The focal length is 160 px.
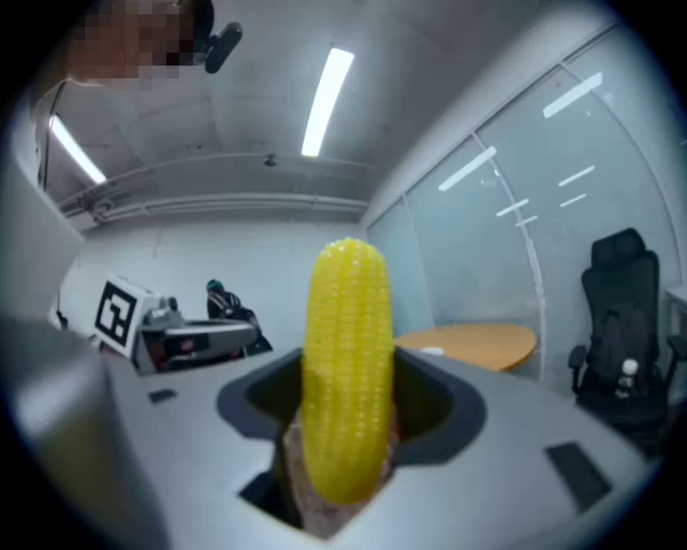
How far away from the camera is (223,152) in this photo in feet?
5.944

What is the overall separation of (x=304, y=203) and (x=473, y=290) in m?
2.404

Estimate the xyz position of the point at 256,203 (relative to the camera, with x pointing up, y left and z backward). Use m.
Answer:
(0.974, 1.295, -2.028)

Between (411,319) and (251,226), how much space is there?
9.104 feet

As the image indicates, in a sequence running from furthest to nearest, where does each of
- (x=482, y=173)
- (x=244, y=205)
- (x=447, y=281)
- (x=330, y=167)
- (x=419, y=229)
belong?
(x=330, y=167) → (x=244, y=205) → (x=419, y=229) → (x=447, y=281) → (x=482, y=173)

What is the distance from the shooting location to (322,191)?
2.730 m

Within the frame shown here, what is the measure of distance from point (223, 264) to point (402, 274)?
2.600m

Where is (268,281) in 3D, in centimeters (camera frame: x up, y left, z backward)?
(-15.4, 118.0, -230.1)

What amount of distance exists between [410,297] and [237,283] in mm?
2443

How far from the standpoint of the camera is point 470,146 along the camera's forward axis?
0.994m

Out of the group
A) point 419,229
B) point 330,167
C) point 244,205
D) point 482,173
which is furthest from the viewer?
point 330,167

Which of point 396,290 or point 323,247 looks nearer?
point 396,290

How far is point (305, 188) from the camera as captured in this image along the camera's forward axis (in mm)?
2622

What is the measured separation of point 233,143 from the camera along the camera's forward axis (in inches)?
69.00

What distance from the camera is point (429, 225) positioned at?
159.6cm

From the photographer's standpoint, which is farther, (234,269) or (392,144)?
(234,269)

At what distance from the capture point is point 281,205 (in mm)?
2210

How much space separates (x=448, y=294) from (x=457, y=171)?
1.195 m

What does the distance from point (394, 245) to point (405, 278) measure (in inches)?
19.25

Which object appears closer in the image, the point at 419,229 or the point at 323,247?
the point at 419,229

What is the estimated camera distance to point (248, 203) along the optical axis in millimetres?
1984

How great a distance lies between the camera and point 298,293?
7.939 feet

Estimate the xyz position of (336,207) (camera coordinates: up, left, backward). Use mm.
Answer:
(1054, 171, -2553)
